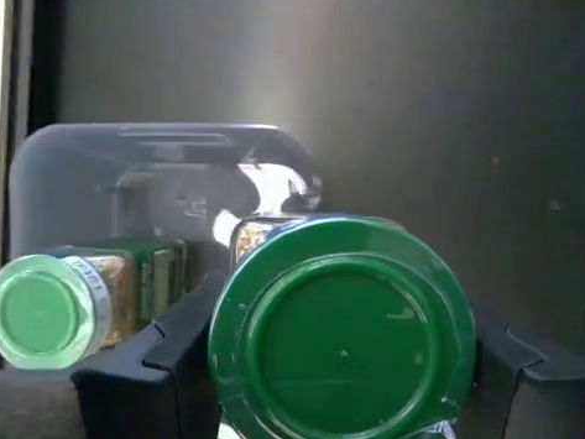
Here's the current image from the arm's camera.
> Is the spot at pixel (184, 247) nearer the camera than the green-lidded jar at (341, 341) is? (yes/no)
no
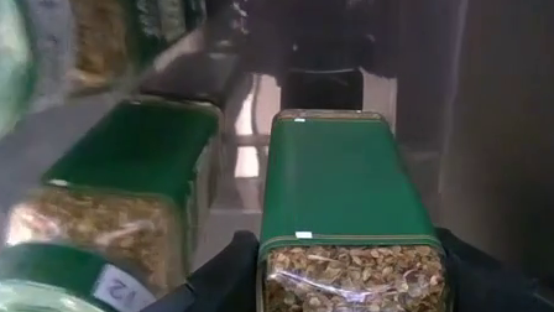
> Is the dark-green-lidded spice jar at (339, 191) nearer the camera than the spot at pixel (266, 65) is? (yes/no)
yes
